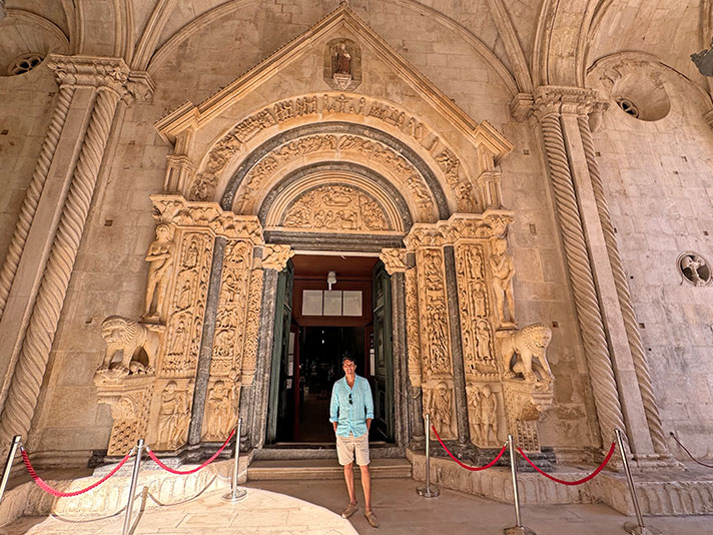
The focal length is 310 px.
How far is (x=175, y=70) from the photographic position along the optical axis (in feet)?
17.9

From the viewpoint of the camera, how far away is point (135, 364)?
135 inches

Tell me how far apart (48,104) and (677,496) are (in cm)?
973

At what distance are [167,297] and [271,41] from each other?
5.01m

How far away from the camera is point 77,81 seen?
4.75 m

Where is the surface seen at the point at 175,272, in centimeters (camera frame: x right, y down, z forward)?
(-239, 6, 410)

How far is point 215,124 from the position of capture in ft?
15.6

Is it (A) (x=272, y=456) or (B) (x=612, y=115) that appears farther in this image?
(B) (x=612, y=115)

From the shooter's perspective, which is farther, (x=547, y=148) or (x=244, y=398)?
(x=547, y=148)

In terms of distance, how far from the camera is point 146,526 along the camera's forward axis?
2805 millimetres

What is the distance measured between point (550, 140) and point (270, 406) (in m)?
6.20

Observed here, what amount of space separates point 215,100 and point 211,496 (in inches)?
207

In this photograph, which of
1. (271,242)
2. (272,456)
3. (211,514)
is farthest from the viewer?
(271,242)

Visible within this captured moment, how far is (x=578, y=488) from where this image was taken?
11.4 feet

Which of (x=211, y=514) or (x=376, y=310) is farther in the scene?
(x=376, y=310)

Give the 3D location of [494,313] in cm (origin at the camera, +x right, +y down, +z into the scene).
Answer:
(187, 62, 424)

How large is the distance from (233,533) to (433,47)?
784 cm

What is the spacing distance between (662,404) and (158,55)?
9.72 meters

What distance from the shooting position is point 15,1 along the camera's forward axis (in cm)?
538

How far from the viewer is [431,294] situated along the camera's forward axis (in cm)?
471

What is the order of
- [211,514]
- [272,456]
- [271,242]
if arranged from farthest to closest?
[271,242] → [272,456] → [211,514]

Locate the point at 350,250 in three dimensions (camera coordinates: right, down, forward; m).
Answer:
(-0.09, -0.28, 5.27)

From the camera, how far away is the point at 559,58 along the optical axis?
18.4ft
